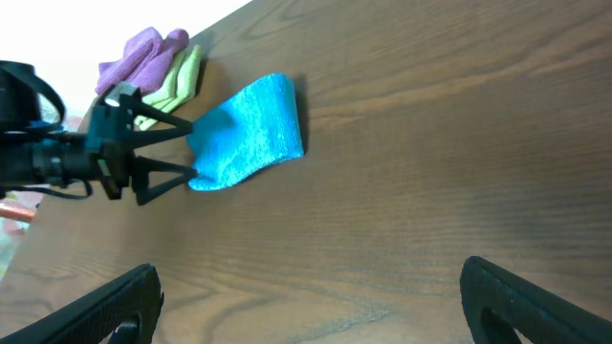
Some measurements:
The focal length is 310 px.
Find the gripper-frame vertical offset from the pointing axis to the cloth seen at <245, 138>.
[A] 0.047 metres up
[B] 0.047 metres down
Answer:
[B] 0.047 metres down
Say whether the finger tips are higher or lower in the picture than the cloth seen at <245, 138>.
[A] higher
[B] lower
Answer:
[B] lower
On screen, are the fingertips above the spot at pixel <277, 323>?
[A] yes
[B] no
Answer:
[A] yes
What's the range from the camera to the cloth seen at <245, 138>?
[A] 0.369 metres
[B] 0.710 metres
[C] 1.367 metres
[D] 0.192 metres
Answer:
[A] 0.369 metres
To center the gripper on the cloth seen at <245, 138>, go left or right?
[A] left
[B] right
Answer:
[A] left
